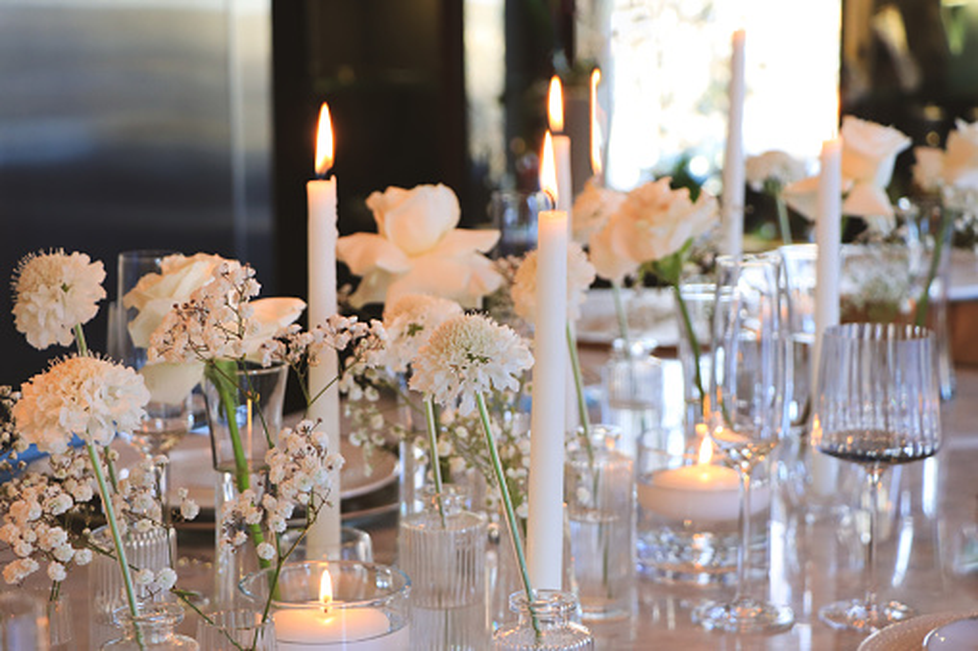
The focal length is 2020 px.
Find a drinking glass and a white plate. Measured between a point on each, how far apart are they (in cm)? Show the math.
Drinking glass: pixel (748, 409), depth ≈ 127.9 cm
White plate: pixel (200, 469), depth ≈ 148.5 cm
Gap across the image ≈ 38.0 cm
Depth gap = 148.5 − 127.9 = 20.6 cm
Total distance = √(gap across the image² + depth gap²) = √(38.0² + 20.6²) = 43.2 cm
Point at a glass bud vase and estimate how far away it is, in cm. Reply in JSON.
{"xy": [241, 456], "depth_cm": 116.0}
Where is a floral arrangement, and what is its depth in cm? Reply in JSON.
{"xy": [469, 381], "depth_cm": 103.5}
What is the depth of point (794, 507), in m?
1.537
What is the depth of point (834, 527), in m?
1.492
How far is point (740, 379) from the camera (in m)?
1.281
